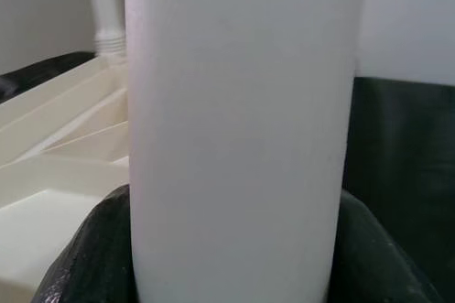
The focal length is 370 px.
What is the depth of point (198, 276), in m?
0.058
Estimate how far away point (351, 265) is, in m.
0.060
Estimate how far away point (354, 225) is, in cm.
6.5
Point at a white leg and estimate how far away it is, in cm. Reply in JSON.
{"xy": [243, 32], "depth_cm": 5.4}
